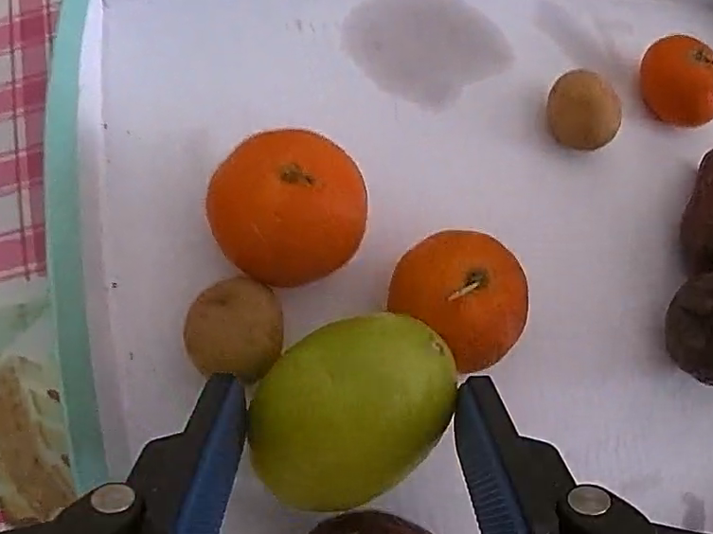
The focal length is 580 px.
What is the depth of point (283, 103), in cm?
17.3
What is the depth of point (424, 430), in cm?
11.1
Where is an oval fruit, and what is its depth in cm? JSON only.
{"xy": [357, 403], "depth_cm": 10.8}
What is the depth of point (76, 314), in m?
0.123
